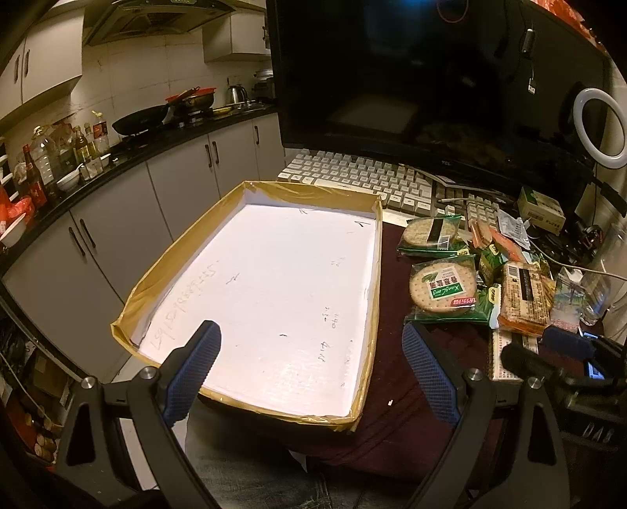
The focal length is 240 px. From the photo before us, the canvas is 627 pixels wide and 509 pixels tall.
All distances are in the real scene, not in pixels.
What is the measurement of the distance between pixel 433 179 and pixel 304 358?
39.0cm

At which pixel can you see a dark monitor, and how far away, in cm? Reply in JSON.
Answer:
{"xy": [430, 78], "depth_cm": 28.9}

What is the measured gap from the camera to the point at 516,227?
0.300 m

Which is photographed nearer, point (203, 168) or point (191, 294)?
point (191, 294)

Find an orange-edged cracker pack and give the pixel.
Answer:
[524, 302]

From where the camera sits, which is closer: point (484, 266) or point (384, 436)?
point (384, 436)

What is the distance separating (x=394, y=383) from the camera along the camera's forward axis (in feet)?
0.559

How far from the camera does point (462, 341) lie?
0.630ft

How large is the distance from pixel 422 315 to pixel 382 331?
42mm

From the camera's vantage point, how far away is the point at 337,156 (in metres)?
0.451

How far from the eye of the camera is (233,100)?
1.498 m

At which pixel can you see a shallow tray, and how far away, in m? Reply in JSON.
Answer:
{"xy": [364, 313], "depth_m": 0.227}

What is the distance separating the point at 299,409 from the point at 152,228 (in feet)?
3.308

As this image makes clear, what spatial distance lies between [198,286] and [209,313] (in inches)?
1.77

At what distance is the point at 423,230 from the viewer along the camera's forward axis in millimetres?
296

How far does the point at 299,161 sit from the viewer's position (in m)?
0.451

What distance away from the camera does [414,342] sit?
3.83 inches

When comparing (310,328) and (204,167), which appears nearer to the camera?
(310,328)

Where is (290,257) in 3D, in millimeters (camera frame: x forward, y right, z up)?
(294, -25, 2)

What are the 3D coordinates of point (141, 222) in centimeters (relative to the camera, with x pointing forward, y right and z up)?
(80.4, -69.5, 14.8)
